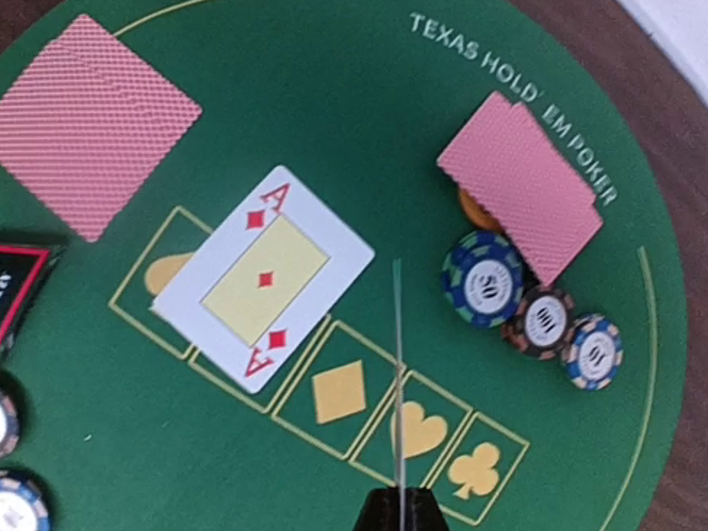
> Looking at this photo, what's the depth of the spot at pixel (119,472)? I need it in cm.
Close to 20.3 centimetres.
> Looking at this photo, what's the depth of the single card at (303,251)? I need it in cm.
Close to 22.8 centimetres.
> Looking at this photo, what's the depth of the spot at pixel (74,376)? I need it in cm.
Close to 19.9 centimetres.
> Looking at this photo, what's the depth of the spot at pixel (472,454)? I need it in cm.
Close to 24.6 centimetres.
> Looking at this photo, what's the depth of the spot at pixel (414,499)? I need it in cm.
Close to 8.5 centimetres.
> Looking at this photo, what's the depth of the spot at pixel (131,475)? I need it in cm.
Close to 20.4 centimetres.
